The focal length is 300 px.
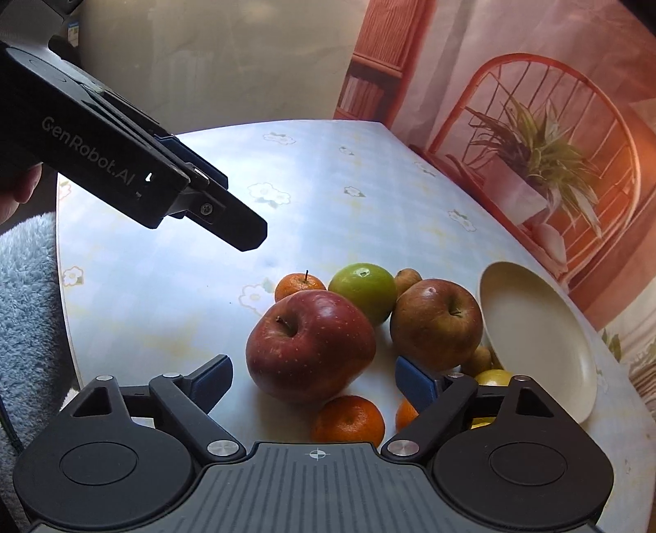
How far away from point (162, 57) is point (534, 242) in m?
1.15

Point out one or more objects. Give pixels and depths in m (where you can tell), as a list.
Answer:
- brownish apple [437, 322]: 0.180 m
- green apple [363, 289]: 0.198 m
- large red apple [310, 342]: 0.127 m
- small orange [299, 285]

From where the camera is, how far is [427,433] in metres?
0.06

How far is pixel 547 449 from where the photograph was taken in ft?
0.15

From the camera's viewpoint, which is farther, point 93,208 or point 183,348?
point 93,208

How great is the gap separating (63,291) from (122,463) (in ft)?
0.68

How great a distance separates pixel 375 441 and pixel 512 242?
39.9 centimetres

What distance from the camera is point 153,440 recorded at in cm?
5.5

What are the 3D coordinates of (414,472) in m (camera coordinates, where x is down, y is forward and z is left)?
(0.036, 0.049, -0.019)

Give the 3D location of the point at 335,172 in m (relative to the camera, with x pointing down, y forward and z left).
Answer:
(-0.145, 0.369, -0.028)

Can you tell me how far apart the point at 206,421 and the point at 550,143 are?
0.61m

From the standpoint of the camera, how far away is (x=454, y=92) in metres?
0.48

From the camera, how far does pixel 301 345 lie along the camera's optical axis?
128mm

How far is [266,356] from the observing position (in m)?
0.13

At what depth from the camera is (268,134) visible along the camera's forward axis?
402 millimetres

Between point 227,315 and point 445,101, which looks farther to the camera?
point 445,101

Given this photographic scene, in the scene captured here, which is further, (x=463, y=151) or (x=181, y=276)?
(x=463, y=151)

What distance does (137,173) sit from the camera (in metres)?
0.07
